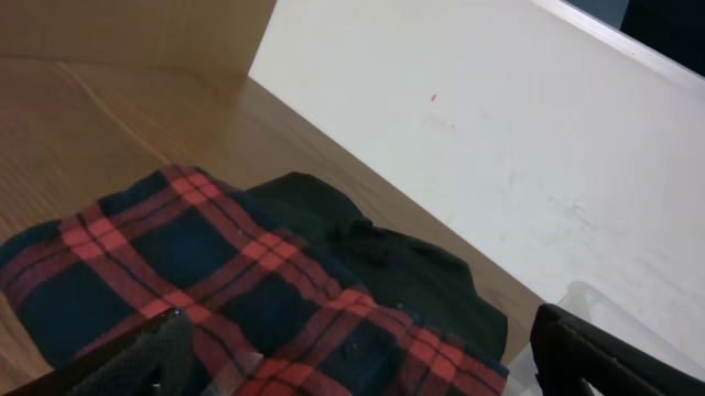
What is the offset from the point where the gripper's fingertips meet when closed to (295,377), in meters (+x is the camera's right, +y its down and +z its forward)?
(-0.031, 0.062, 0.096)

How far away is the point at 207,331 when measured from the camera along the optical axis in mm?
209

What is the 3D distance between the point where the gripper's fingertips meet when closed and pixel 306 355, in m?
0.13

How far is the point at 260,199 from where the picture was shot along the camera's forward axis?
1.237 ft

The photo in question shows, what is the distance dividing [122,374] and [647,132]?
2.030ft

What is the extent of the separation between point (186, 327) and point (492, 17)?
58.2cm

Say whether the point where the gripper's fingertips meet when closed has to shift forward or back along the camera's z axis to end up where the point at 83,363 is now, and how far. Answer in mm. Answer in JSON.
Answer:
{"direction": "back", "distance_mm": 31}

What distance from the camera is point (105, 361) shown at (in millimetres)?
65

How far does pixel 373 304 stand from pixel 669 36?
0.58 m

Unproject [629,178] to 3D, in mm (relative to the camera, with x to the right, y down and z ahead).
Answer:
(390, -29, 502)

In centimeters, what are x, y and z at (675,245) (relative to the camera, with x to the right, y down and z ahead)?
(45.3, 6.6, 49.9)

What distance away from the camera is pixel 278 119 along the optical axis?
62.7 cm

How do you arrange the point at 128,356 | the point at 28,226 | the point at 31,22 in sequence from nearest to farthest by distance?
the point at 128,356
the point at 28,226
the point at 31,22

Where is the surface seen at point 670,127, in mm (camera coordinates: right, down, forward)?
(420, -96, 471)

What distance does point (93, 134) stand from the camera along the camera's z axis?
1.186 feet

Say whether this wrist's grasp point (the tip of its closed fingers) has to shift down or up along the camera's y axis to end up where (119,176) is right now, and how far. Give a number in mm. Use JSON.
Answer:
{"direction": "up", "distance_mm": 55}

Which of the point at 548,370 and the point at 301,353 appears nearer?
the point at 548,370

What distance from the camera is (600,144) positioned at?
50.6 centimetres

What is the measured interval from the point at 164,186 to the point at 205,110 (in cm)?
28.0

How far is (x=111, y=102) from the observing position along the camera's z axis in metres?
0.42

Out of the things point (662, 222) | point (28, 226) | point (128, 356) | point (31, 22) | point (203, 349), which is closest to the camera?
point (128, 356)

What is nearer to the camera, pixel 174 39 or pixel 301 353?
pixel 301 353

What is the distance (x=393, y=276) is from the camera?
368 mm

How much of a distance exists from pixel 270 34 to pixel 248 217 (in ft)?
1.71

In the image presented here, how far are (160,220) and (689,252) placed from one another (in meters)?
0.66

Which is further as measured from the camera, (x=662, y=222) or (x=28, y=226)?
(x=662, y=222)

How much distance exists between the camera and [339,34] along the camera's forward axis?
62.5 centimetres
